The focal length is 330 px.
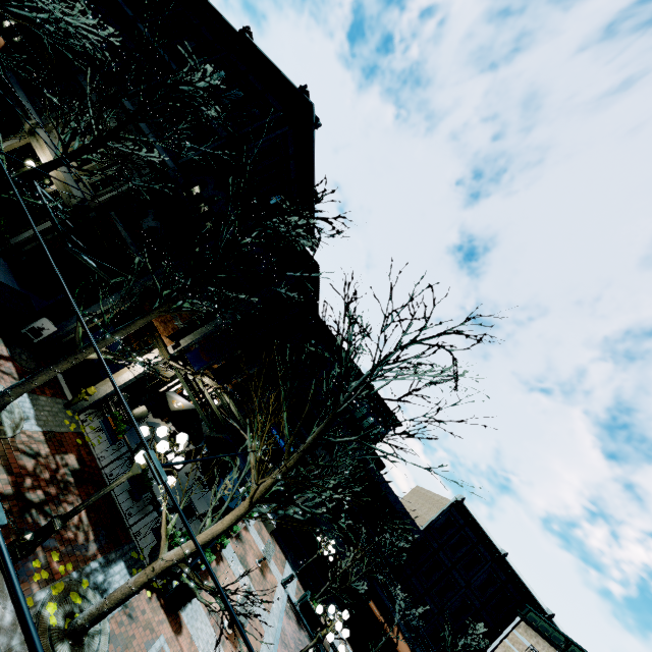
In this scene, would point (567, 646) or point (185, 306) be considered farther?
point (567, 646)

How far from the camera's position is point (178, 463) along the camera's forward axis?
2684 mm

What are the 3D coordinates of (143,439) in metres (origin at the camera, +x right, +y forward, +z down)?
(-1.34, 2.38, 0.83)

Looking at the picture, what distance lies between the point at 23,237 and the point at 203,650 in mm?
15573

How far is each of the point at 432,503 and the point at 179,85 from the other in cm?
3798

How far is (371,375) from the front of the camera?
6.70 meters

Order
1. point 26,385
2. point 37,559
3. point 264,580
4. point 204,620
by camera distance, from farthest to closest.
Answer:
point 264,580 → point 204,620 → point 26,385 → point 37,559

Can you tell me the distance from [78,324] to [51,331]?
4.99 m

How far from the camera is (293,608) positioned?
18344 mm

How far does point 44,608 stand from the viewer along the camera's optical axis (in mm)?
6254

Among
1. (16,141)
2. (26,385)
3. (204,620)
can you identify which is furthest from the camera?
(16,141)

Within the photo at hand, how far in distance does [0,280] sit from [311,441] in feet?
42.2

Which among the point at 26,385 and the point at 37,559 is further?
the point at 26,385

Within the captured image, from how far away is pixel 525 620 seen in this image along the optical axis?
74.6 feet

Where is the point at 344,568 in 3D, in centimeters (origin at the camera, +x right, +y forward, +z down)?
(113, 1956, 1458)

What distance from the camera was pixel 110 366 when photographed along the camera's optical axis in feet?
50.8

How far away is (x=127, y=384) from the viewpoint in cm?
1141

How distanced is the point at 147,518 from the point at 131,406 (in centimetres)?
454

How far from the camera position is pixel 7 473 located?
289 inches

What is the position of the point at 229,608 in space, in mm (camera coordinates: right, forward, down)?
(-610, 2066, 1792)

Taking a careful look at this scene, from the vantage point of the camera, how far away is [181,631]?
9258mm

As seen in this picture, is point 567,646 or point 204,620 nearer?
point 204,620

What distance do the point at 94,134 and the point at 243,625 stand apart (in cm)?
1613
